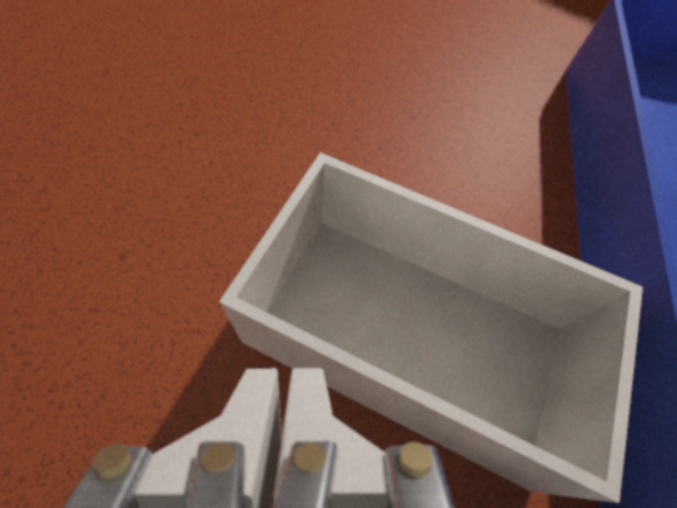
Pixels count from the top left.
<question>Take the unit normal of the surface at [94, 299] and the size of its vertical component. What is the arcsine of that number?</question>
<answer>About 90 degrees.</answer>
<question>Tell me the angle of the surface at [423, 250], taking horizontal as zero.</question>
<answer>About 90 degrees.</answer>
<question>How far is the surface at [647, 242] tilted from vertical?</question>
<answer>About 0 degrees.</answer>
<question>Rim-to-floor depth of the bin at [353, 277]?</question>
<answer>About 1.6 inches.</answer>
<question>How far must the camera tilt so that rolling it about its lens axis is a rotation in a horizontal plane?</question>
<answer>About 28 degrees.</answer>
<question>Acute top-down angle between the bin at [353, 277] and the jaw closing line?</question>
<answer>About 26 degrees.</answer>
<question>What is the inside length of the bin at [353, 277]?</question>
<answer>About 4.4 inches.</answer>
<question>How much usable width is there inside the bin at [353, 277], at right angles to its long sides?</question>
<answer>About 2.4 inches.</answer>
